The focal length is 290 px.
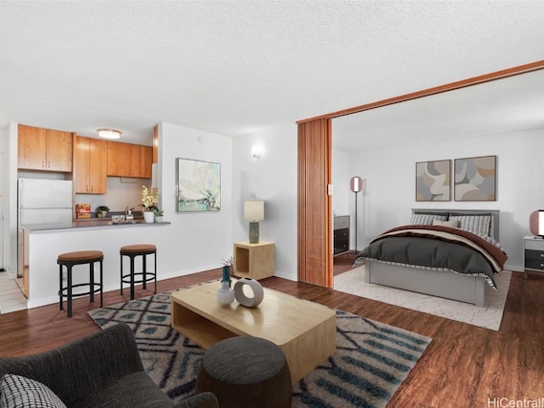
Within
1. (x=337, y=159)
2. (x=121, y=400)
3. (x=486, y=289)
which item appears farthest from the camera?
(x=337, y=159)

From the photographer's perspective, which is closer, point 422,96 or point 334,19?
point 334,19

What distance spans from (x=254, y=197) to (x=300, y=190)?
3.16ft

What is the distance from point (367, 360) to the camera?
2.30m

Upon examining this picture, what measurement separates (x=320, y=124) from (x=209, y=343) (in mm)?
3254

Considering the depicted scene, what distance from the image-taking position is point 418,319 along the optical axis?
3.15 meters

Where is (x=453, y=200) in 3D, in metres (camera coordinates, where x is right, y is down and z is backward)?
(3.62, -0.08, -5.99)

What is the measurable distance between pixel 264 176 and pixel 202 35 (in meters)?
3.04

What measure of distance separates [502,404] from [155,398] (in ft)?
6.85

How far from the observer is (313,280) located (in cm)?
442

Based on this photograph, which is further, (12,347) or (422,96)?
(422,96)

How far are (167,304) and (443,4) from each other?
371 centimetres

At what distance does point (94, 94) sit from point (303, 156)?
2.88m

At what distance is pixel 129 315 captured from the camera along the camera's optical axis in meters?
3.06

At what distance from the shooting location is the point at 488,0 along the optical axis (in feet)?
6.11

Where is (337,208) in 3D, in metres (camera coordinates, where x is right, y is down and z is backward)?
(1.58, 0.11, -7.11)

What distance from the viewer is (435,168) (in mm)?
6219

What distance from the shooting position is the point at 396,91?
10.9ft

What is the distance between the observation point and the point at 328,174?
4300 millimetres

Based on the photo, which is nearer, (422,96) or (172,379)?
(172,379)

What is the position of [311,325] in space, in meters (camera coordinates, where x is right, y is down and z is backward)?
(0.28, 0.88, -2.13)

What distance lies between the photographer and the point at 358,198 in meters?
7.43

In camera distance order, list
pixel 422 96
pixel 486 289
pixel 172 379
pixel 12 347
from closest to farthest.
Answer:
1. pixel 172 379
2. pixel 12 347
3. pixel 422 96
4. pixel 486 289
